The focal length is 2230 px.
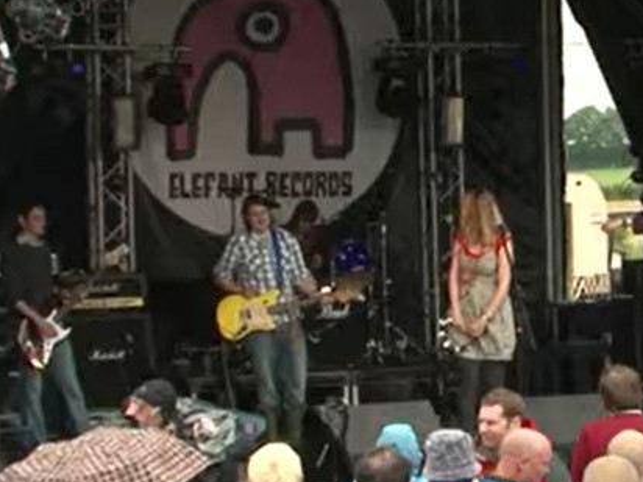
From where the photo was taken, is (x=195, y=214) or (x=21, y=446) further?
(x=195, y=214)

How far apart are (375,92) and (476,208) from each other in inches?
132

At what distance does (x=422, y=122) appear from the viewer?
55.4 ft

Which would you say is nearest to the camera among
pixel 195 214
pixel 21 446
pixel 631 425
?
pixel 631 425

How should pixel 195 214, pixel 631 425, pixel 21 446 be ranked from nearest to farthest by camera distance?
pixel 631 425 → pixel 21 446 → pixel 195 214

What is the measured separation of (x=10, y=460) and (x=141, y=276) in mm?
2287

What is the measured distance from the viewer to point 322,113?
16751 millimetres

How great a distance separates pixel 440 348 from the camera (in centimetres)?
1618

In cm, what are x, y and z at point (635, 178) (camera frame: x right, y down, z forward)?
(264, -52, 1868)

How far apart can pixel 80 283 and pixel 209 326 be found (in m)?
1.65

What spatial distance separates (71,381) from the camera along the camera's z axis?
1390 centimetres

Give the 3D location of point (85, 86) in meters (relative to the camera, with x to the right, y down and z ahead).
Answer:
(-1.67, -1.09, 15.87)

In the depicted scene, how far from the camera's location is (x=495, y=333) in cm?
1371

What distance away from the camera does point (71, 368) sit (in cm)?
1395

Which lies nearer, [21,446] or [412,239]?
[21,446]

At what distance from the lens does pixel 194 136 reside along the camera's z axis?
16.5m

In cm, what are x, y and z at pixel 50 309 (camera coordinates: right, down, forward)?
(-167, 42, 1391)

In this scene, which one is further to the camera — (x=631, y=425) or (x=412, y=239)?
(x=412, y=239)

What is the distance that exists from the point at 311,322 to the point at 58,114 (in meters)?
2.30

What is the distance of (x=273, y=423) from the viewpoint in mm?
13899

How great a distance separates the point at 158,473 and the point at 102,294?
8459 mm

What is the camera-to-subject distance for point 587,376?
16240 millimetres

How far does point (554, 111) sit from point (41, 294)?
5321 mm
